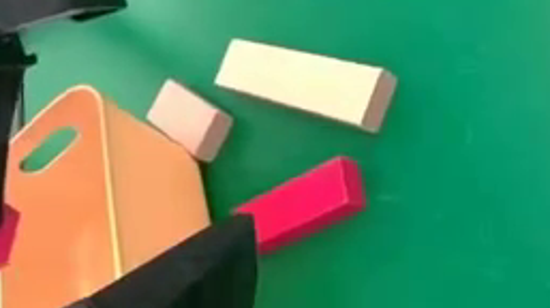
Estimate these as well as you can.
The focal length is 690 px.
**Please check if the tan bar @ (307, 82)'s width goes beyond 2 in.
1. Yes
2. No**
2

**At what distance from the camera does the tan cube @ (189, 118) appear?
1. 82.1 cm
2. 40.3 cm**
2

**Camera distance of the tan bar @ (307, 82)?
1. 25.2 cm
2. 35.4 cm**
2

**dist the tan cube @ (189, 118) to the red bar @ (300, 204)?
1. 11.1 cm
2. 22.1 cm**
1

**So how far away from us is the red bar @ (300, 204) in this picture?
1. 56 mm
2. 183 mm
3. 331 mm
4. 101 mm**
3

